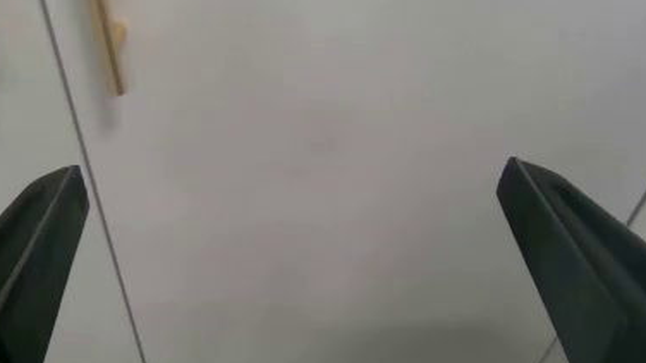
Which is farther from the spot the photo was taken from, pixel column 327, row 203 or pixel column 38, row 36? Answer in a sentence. Between pixel column 38, row 36 and pixel column 327, row 203, the one that lies farther from the camera is pixel column 327, row 203.
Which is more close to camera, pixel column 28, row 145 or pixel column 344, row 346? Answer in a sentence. Looking at pixel column 28, row 145 and pixel column 344, row 346, what sits nearer the lens is pixel column 28, row 145.
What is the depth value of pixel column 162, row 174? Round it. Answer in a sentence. Measured from the camera, pixel column 162, row 174 is 38 cm away.
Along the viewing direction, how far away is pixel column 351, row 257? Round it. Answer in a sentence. Pixel column 351, row 257 appears at a camera distance of 45 cm.
